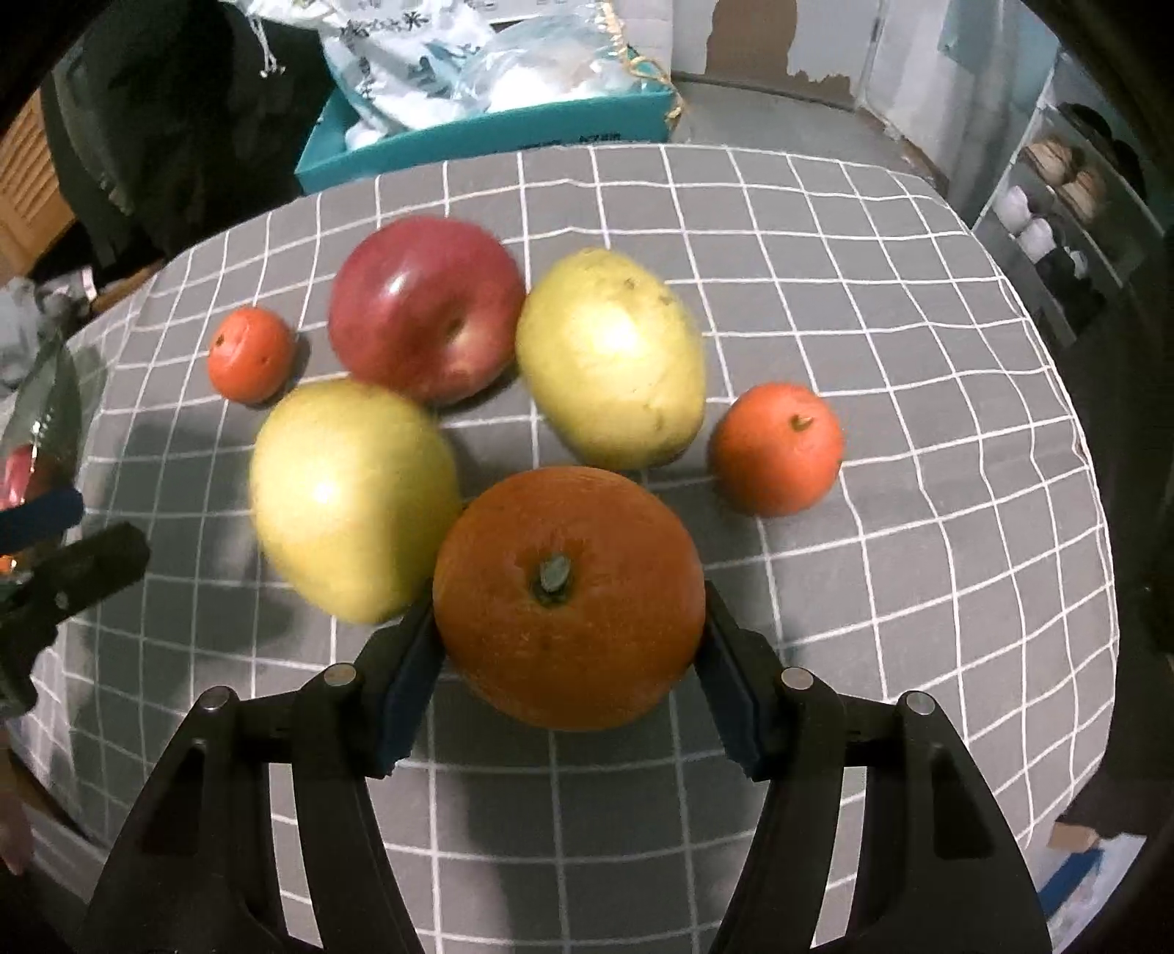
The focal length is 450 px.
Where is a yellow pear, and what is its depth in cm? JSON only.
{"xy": [613, 368], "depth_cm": 12.3}
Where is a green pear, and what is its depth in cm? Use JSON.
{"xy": [353, 500], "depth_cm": 11.0}
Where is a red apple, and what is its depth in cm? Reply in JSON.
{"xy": [426, 309], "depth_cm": 13.0}
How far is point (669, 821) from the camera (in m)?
0.112
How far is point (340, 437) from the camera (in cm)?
11.2
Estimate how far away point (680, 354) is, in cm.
12.5
